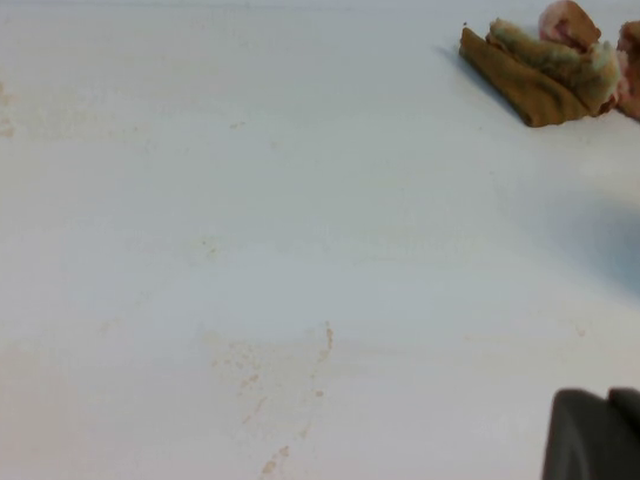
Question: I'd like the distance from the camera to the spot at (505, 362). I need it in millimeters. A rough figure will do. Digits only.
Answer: 293

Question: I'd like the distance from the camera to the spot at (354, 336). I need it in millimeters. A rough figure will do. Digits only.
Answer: 295

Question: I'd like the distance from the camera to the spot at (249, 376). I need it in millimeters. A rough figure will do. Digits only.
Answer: 275

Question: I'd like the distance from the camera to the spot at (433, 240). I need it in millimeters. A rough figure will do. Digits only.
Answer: 344

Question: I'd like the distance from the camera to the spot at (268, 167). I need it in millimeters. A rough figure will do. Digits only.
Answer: 376

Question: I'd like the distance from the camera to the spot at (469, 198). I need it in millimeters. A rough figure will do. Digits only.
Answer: 370

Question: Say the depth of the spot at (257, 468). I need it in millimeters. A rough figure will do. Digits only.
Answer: 247

